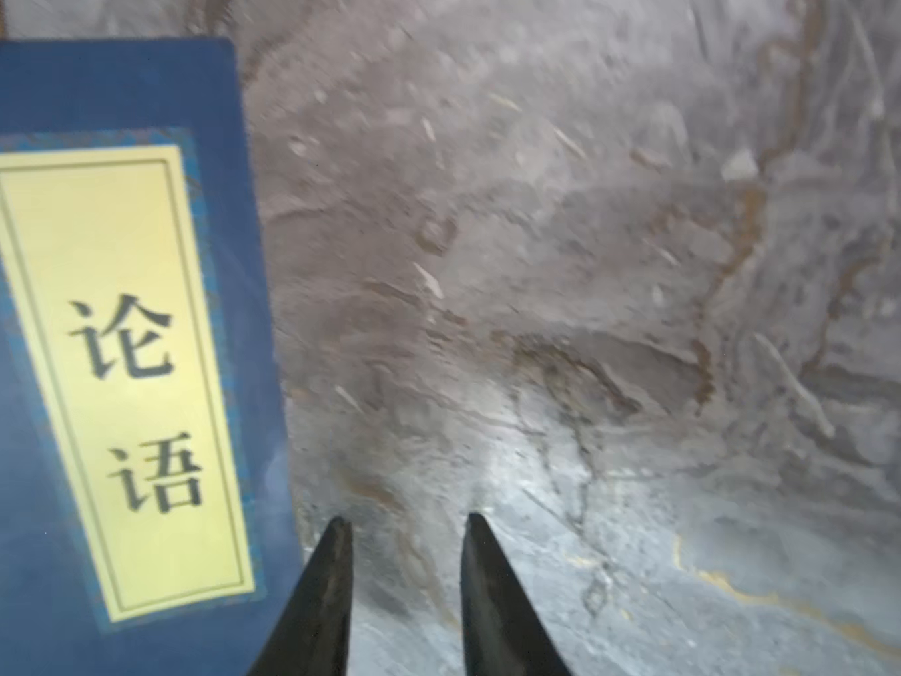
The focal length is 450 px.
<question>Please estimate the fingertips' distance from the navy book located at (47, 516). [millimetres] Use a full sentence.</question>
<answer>Right now, the navy book located at (47, 516) is 75 mm from the gripper tips.</answer>
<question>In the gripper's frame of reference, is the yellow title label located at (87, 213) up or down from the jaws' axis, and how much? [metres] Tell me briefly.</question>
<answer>It's 0.063 m up.</answer>
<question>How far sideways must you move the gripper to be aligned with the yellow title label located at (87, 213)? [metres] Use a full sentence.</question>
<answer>The side offset from the fingertips to the yellow title label located at (87, 213) works out to 0.058 m left.</answer>
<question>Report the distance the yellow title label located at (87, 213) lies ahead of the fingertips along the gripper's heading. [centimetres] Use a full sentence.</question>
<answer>Ignoring sideways offset, the yellow title label located at (87, 213) is ahead of the fingertips along the tool axis by 1.3 cm.</answer>
